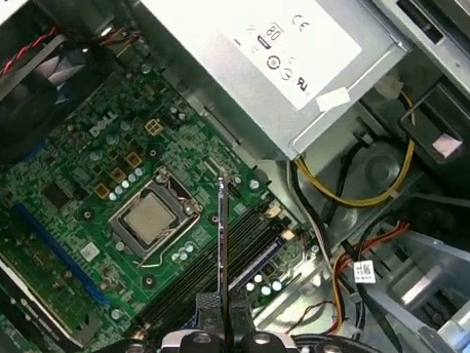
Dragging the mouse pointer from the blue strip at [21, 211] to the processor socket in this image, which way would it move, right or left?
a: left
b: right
b
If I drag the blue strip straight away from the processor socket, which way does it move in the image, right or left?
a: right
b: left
b
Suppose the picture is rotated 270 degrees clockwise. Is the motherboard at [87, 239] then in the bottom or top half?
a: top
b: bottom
b
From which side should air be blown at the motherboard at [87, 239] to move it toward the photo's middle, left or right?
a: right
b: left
b
